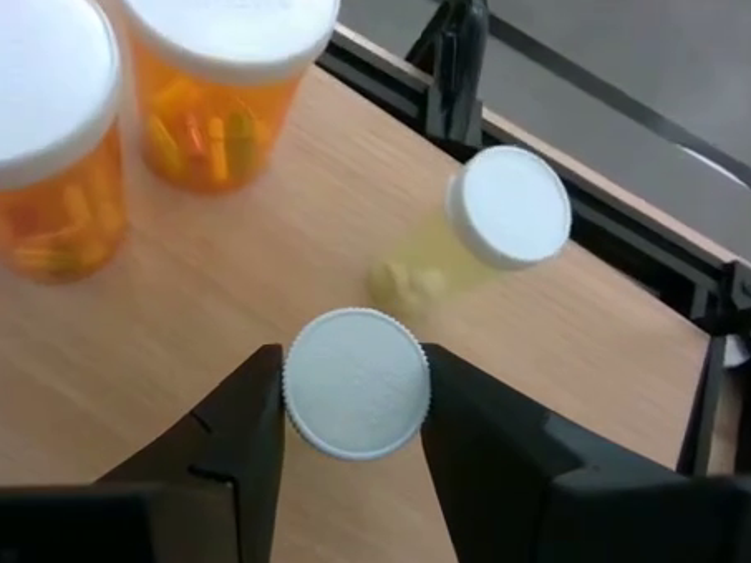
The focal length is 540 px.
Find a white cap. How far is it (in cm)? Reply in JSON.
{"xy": [239, 35], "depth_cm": 9.9}
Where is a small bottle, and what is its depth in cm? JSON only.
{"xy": [498, 232], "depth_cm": 10.8}
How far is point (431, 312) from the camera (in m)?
0.17
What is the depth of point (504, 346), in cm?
17.1
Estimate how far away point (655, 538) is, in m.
0.05
